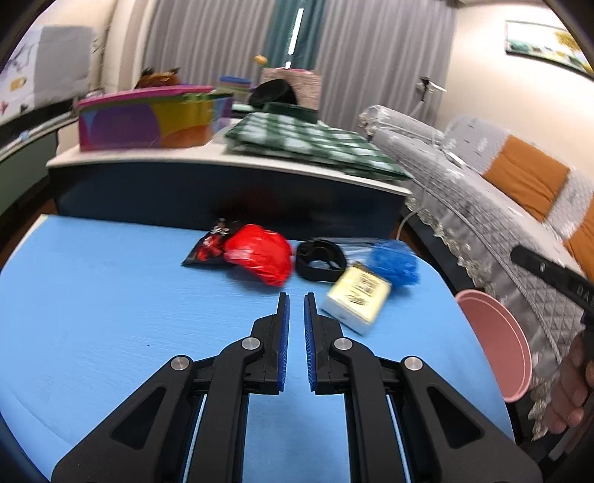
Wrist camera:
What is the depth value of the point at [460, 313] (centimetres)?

25.5

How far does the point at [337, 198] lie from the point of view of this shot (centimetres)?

28.3

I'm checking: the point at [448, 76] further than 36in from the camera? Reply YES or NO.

YES.

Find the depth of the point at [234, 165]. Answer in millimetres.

245

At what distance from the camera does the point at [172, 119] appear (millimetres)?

229

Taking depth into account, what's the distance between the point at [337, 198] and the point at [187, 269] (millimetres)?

199

